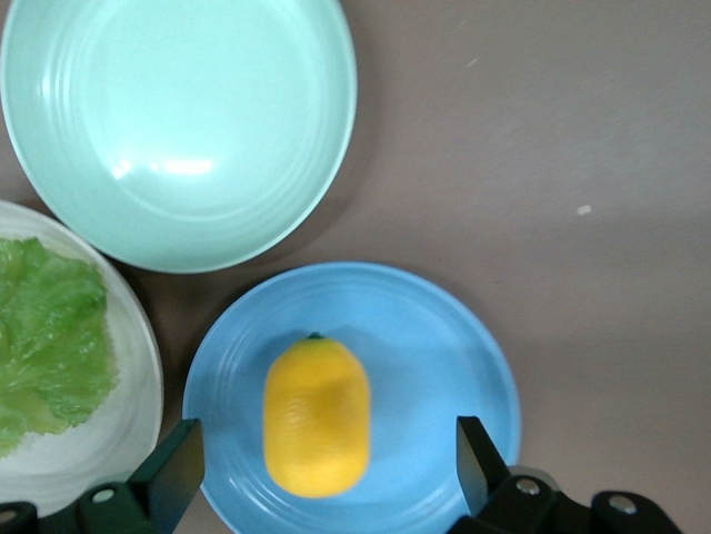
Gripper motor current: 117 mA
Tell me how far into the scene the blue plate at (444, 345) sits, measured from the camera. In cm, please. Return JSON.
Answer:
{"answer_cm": 25.5}
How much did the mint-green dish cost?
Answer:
The photo doesn't show its price, so I can't tell.
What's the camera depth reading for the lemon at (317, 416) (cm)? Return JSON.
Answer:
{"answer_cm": 21.9}
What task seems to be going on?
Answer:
The gripper seems to be picking up or placing a yellow lemon on a plate.
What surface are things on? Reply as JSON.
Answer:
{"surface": "plain grey-brown surface"}
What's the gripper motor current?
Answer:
The gripper motor current is 117 mA.
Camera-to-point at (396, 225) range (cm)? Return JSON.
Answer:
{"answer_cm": 26.2}
